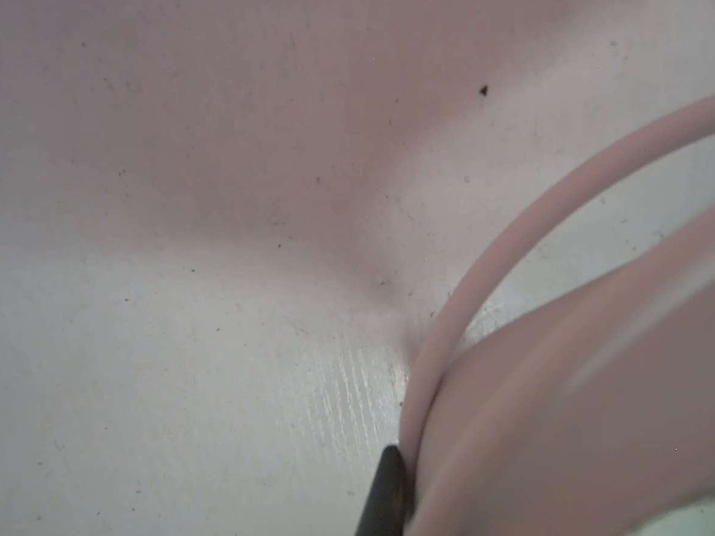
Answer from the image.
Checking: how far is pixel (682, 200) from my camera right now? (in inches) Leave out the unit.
3.8
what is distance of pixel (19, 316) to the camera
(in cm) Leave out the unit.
13.7
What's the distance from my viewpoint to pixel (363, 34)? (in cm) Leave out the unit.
9.5
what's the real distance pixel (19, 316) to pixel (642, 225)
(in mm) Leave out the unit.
183
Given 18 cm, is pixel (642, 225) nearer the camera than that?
yep
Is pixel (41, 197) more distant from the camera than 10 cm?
yep
